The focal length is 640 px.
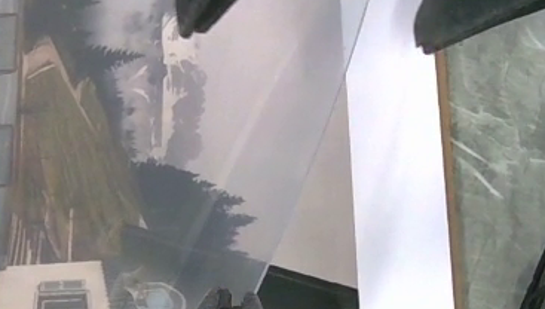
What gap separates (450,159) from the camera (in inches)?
10.64

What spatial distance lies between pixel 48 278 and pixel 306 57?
0.153 meters

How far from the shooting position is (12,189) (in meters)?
0.299

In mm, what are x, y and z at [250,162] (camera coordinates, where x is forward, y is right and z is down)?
(282, -10, 4)

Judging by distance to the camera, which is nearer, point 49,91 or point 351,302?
point 351,302

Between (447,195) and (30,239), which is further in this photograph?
(30,239)

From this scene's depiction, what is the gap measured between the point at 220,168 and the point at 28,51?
115 mm

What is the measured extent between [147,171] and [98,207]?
0.091ft

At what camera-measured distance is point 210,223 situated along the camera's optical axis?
278 millimetres

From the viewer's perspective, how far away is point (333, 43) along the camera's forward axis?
290mm

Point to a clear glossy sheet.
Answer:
(273, 92)

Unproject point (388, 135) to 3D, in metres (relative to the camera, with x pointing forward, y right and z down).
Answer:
(0.275, 0.049, -0.007)

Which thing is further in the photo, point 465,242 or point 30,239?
point 30,239

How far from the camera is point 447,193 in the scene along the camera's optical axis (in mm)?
266

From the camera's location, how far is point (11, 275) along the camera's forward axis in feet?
0.946

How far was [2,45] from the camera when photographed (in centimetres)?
31.8

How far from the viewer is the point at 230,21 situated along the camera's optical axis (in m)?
0.300

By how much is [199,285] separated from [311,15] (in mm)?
129
